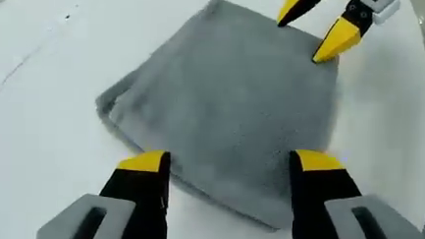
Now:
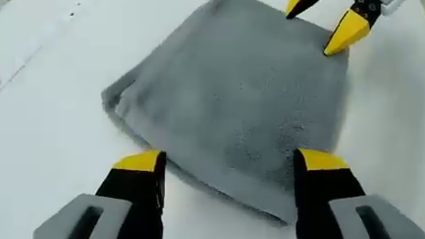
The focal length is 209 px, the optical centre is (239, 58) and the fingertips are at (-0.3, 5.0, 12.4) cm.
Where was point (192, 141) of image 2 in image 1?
[188, 145]
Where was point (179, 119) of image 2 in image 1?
[175, 123]
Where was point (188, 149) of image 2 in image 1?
[185, 154]
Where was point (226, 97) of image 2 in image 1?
[220, 102]
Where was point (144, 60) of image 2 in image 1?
[142, 64]
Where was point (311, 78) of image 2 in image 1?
[302, 84]
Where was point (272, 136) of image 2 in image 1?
[266, 139]
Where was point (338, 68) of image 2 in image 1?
[327, 75]
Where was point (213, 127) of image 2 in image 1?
[208, 131]
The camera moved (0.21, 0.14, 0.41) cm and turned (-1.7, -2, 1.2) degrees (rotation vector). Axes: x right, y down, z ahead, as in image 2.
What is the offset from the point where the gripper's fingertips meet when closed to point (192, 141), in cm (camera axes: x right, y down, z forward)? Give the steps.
Same point in image 1: (188, 145)
Lens distortion: too large to triangulate
Depth ~ 13.4 cm
Right of the camera ~ -3.2 cm
Down from the camera ~ 5.7 cm
From the fingertips = (right, down, depth) - fingertips = (-3.2, 5.7, 13.4) - (-0.3, 5.0, 12.4) = (-2.9, 0.7, 1.0) cm
Would closing now pinch that exact spot? maybe
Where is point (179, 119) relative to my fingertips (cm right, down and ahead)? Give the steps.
Same point in image 1: (175, 123)
Lens distortion: small
With the camera's turn undone = (175, 123) rotated by (1.7, 2, -1.2) degrees = (185, 117)
Disparity in x = 185 - 179 = 6 px, too small to triangulate
Depth ~ 14.4 cm
Right of the camera ~ -4.4 cm
Down from the camera ~ 4.4 cm
From the fingertips = (right, down, depth) - fingertips = (-4.4, 4.4, 14.4) - (-0.3, 5.0, 12.4) = (-4.1, -0.6, 2.0) cm
Would closing now pinch that exact spot? no
